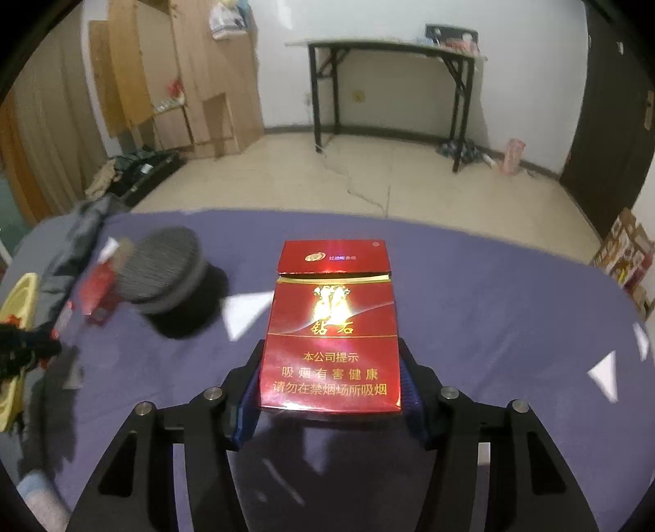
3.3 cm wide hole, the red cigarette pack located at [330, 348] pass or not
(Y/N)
N
